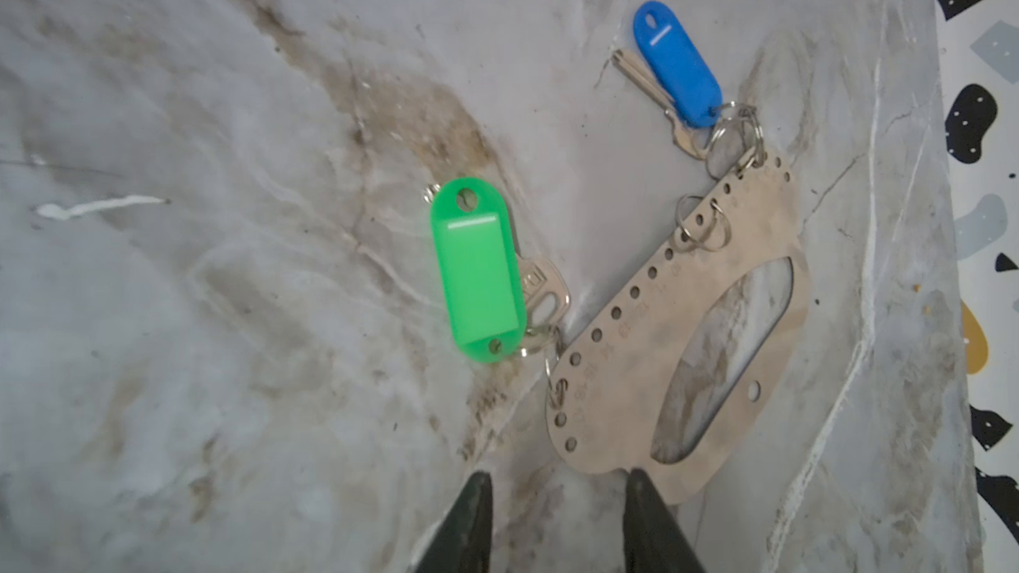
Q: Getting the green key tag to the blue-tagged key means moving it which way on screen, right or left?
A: right
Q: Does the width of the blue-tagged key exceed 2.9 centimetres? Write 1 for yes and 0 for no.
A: 0
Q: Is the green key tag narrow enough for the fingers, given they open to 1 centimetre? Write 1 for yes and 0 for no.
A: 0
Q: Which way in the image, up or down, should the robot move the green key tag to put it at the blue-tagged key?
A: up
